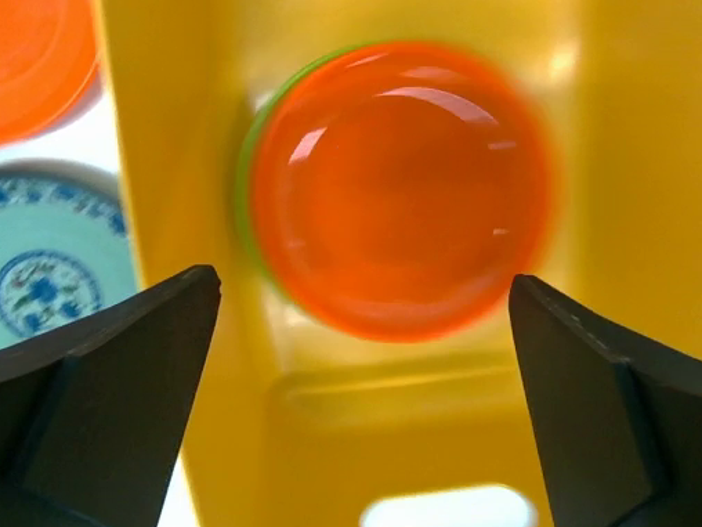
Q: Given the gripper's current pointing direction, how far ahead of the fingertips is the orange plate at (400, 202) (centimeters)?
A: 10.0 cm
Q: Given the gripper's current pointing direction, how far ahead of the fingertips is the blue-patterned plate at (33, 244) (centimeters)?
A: 8.3 cm
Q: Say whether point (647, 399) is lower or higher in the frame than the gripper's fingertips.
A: lower
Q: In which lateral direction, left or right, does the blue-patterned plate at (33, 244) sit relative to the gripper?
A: left
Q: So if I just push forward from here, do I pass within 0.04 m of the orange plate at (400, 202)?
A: nope
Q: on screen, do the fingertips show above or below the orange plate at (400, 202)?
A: below
